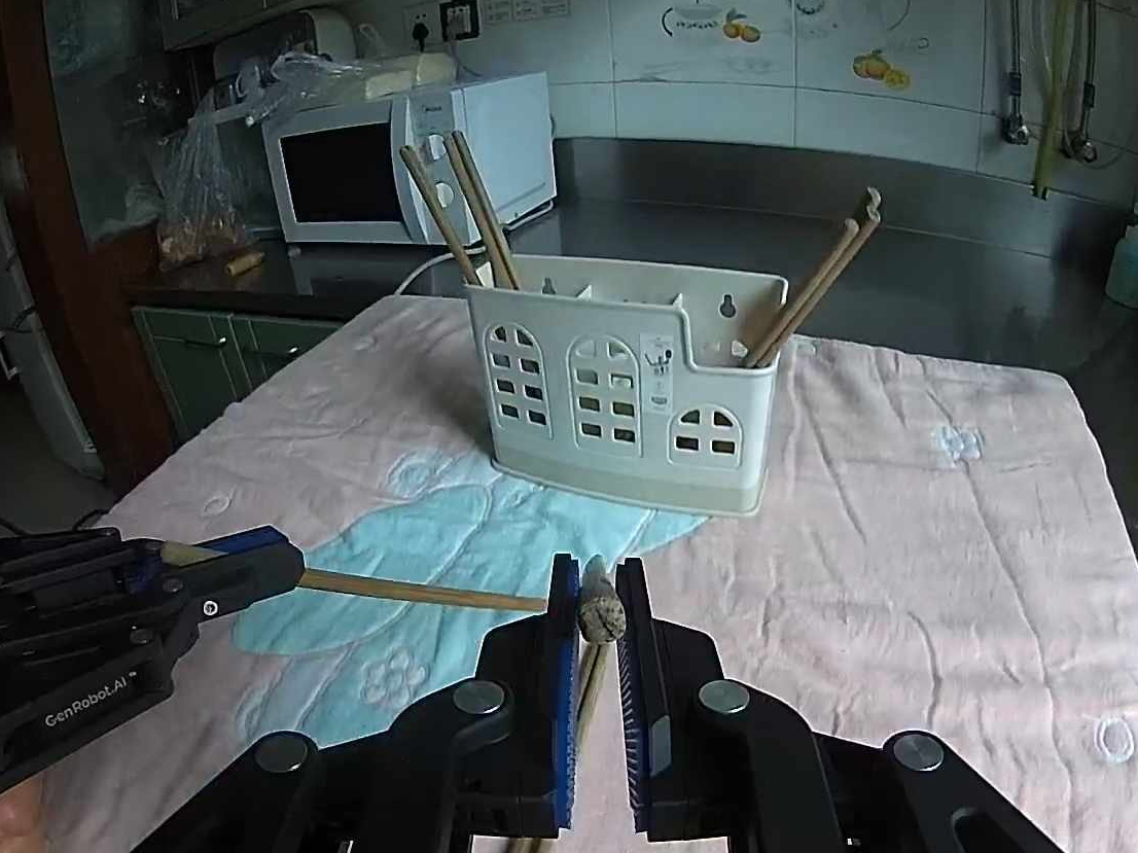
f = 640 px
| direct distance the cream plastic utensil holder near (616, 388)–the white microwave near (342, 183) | 0.812 m |
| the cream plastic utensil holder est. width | 0.189 m |
